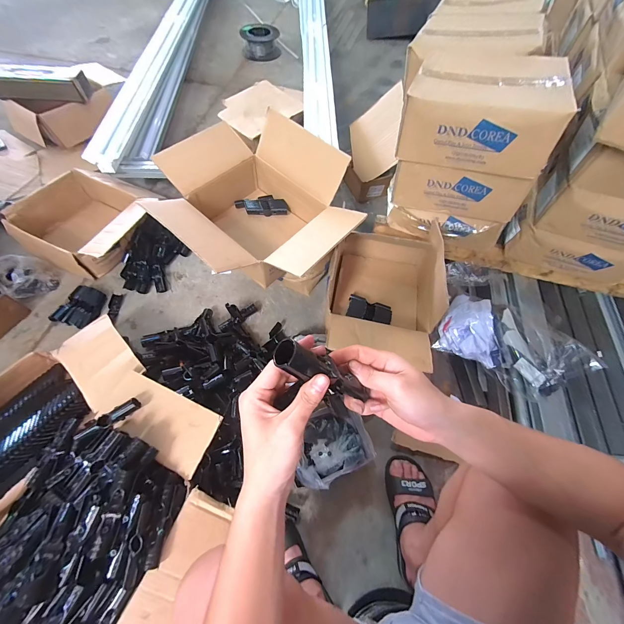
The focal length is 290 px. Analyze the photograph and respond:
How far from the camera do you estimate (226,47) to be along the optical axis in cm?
178.8

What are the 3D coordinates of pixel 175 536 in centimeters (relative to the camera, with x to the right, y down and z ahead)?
(-26.0, 42.9, 55.6)

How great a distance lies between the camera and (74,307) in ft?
2.99

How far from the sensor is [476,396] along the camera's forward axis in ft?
2.63

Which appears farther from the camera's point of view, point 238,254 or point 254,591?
point 238,254

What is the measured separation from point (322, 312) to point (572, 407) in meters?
0.72

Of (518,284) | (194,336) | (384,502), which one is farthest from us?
(518,284)

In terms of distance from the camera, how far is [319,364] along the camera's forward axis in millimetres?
295

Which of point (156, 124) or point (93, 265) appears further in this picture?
point (156, 124)

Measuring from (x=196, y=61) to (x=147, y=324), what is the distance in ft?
5.62

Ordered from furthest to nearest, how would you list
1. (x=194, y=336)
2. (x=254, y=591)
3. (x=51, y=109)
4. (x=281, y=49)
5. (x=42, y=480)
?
(x=281, y=49)
(x=51, y=109)
(x=194, y=336)
(x=42, y=480)
(x=254, y=591)

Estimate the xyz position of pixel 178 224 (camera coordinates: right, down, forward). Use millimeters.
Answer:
(-317, -207, 692)

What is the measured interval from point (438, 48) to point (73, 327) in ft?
4.14

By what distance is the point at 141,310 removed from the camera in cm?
93.8

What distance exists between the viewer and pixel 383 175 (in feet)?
3.57

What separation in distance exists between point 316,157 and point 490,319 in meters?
0.65

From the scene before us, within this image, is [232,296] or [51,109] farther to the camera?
[51,109]

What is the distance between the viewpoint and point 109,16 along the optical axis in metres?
1.86

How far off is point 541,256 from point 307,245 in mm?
678

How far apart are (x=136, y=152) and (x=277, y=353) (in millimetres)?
1295

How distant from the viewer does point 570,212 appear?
2.245 ft

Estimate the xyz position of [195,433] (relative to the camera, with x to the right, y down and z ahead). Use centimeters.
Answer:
(-25.7, 26.8, 64.4)

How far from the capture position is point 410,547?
590 millimetres
